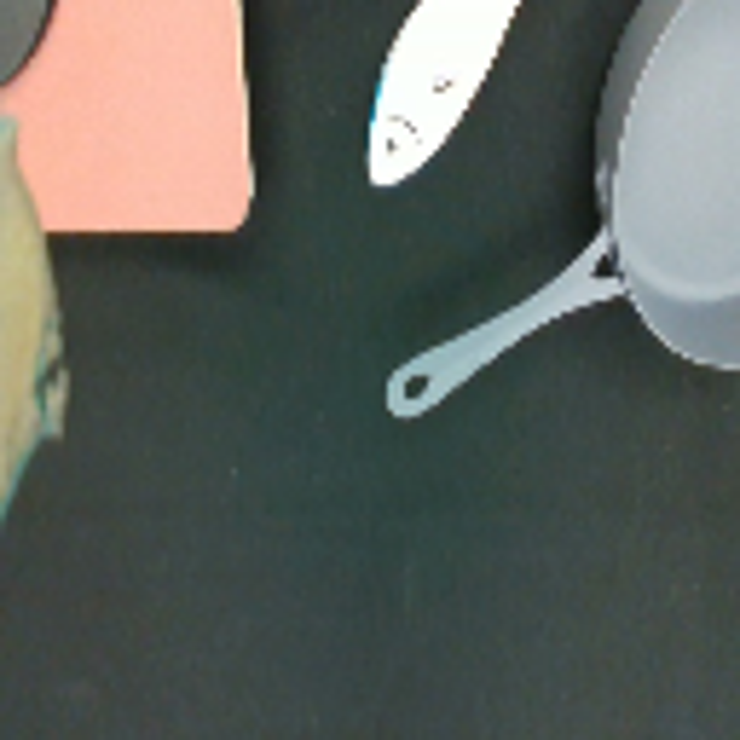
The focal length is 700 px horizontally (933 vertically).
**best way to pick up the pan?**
grip it by the handle

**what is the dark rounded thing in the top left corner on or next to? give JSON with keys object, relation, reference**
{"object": "dark rounded thing", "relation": "on", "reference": "pink flat board"}

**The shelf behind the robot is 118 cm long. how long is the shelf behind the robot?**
118 cm

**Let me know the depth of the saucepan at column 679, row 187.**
The camera is 31.5 centimeters from the saucepan at column 679, row 187.

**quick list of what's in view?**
grey pan, white tapered object, pink flat board, tan object with teal edges, dark rounded object, dark surface

